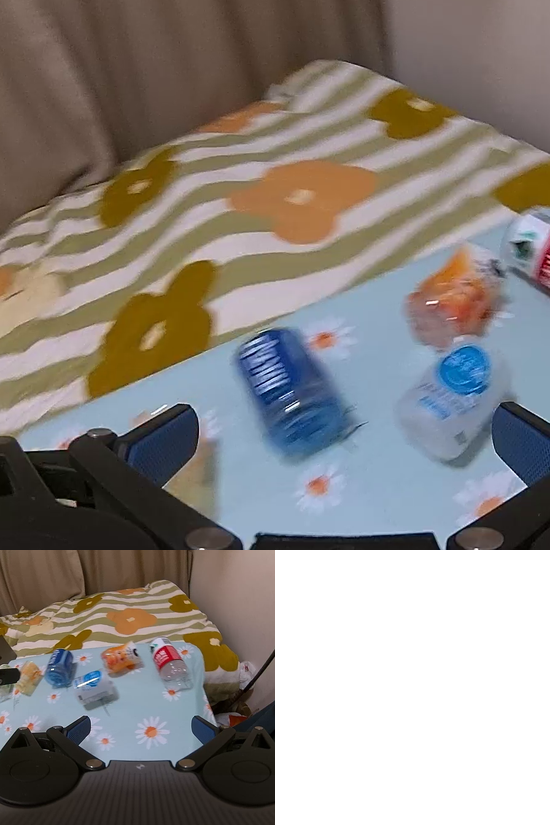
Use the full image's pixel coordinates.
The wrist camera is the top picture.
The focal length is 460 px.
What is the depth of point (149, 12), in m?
1.041
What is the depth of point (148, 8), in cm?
103.3
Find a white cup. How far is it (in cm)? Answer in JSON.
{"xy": [452, 400], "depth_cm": 29.0}
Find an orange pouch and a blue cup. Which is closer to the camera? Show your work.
Orange pouch: pixel (452, 295), depth ≈ 35.5 cm
Blue cup: pixel (287, 394), depth ≈ 31.6 cm
Comparison: 31.6 < 35.5
Answer: blue cup
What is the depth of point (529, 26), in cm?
81.2
